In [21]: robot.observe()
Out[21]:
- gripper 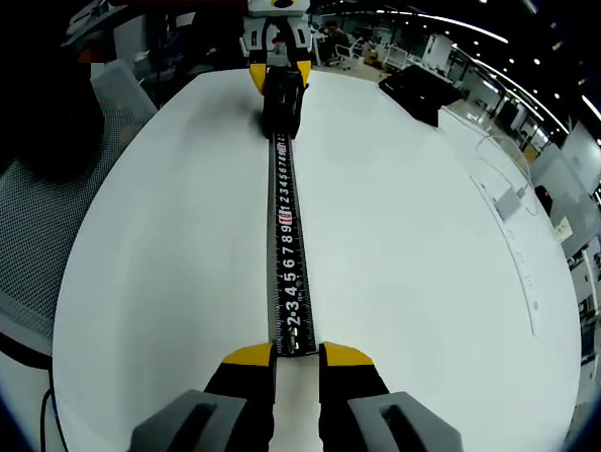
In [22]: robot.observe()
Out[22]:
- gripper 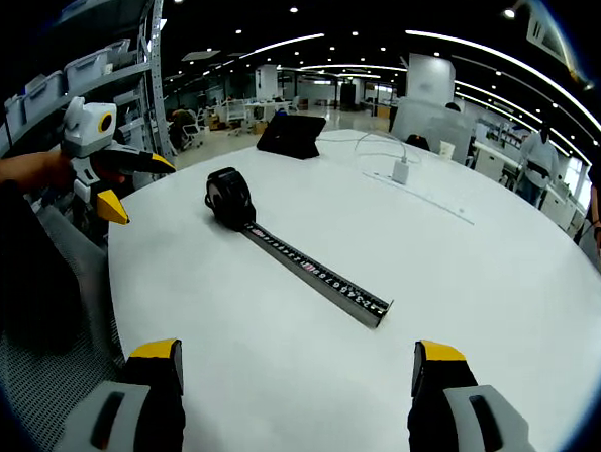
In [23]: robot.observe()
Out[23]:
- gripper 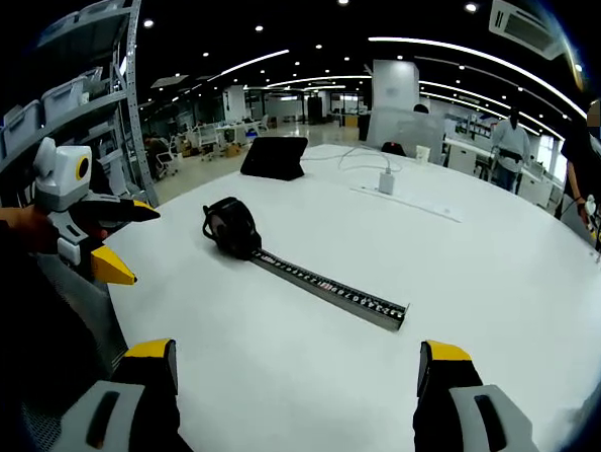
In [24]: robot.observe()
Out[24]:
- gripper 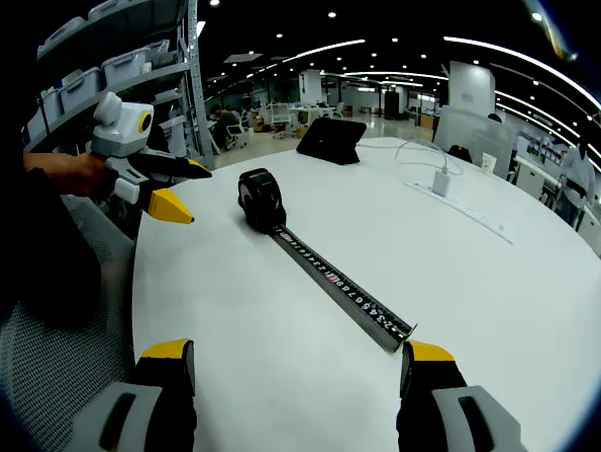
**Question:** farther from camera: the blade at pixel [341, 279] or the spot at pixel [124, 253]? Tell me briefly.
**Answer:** The more distant is the spot at pixel [124, 253].

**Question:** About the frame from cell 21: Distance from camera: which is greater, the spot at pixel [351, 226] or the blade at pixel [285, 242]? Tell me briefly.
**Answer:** Farther: the spot at pixel [351, 226]

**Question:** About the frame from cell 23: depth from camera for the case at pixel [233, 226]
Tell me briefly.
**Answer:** Looks like 29.9 cm.

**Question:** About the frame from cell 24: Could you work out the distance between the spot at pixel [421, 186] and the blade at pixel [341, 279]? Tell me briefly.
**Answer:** About 36.2 cm, straight-line.

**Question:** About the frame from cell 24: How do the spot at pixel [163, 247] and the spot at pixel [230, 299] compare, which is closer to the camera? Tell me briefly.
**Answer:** The spot at pixel [230, 299] is nearer.

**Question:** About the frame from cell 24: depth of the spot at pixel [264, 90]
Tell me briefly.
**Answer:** Looks like 512.5 cm.

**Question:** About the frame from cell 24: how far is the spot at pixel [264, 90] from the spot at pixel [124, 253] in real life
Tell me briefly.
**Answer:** Around 622.4 cm.

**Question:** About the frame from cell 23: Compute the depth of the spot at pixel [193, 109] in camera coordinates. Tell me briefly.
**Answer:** Close to 493.1 cm.

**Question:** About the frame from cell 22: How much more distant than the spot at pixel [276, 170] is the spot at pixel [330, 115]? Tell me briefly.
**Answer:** Something like 398.3 cm.

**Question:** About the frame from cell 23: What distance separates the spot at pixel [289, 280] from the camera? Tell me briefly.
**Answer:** It's roughly 27.8 cm from the lens.

